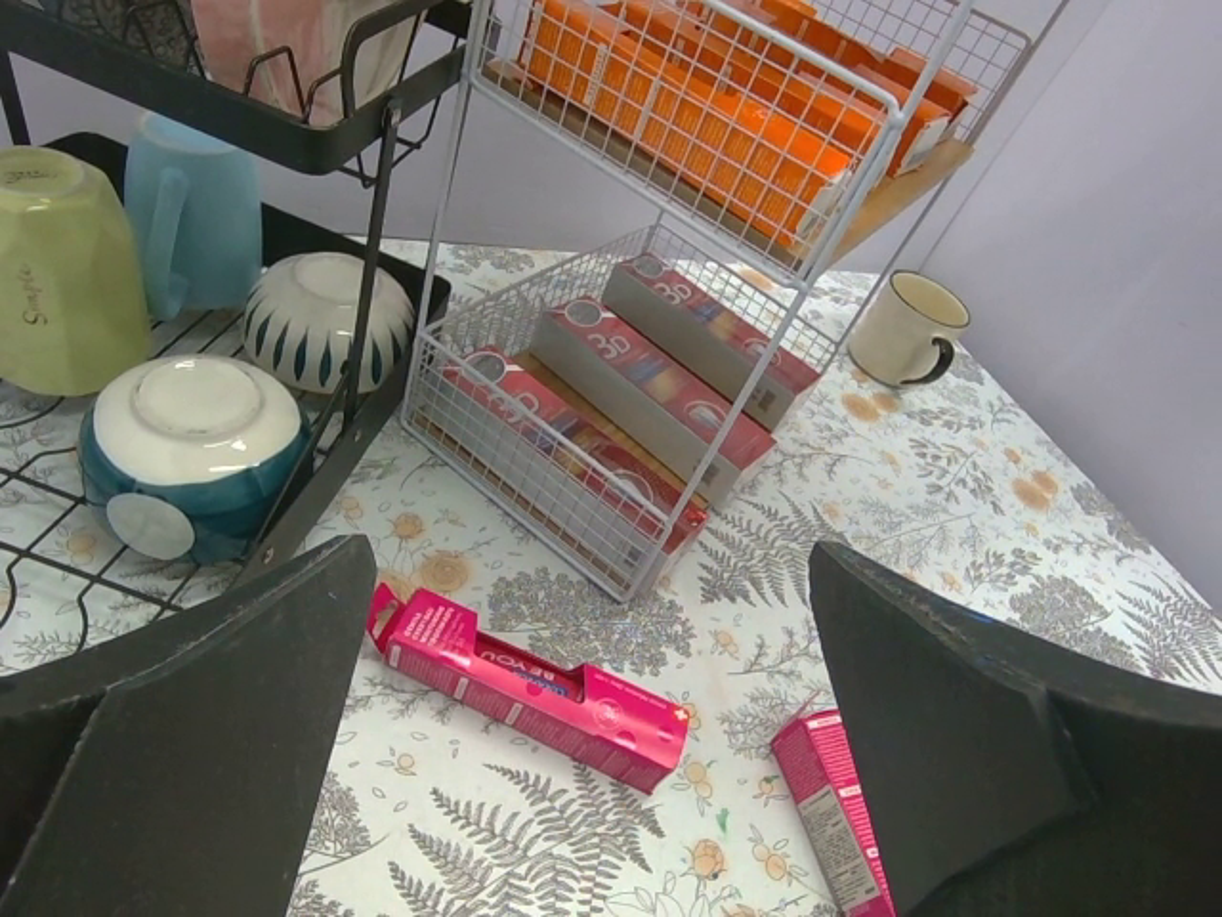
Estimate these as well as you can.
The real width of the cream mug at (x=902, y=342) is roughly 3.9 inches.
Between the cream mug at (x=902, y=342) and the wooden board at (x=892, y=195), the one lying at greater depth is the cream mug.
